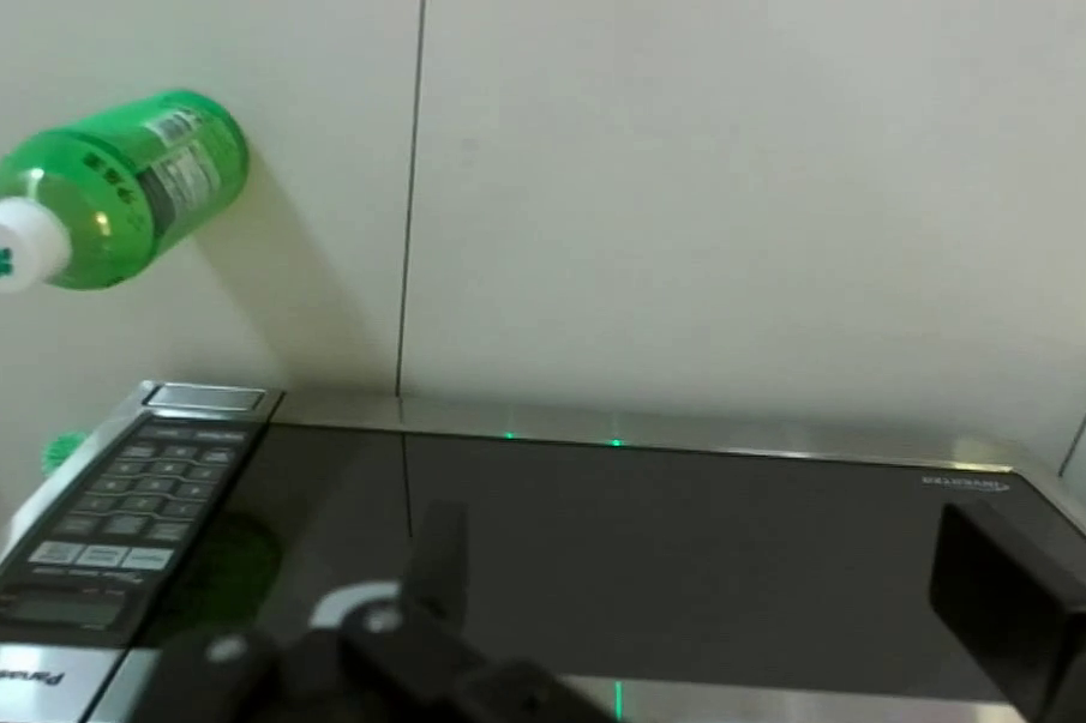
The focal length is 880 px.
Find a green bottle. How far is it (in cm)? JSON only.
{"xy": [108, 187], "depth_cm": 35.0}
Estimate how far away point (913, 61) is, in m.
0.480
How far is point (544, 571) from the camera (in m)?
0.406
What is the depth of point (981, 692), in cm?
35.3
